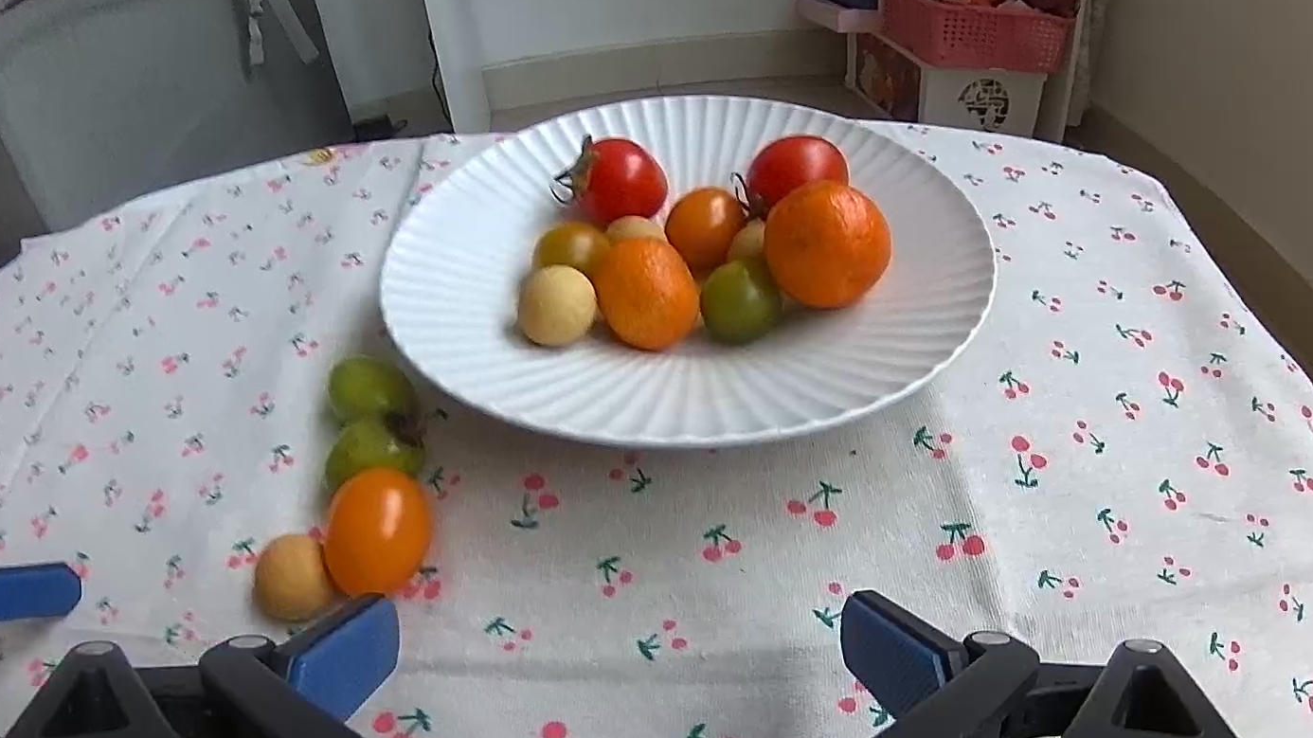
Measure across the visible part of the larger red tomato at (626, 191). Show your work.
Physical size ≈ 3.6 cm
Edge pixels: (578, 156), (655, 212)
Size in pixels = √((655 - 578)² + (212 - 156)²) = 95 px
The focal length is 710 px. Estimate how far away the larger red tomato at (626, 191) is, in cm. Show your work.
Distance from the camera = focal length · physical size / size in pixels = 710 · 3.6 / 95 = 26.9 cm
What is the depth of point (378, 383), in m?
0.228
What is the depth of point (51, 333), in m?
0.323
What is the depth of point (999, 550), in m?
0.176
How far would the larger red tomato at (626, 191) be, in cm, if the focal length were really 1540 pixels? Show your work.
Distance from the camera = focal length · physical size / size in pixels = 1540 · 3.6 / 95 = 58.4 cm
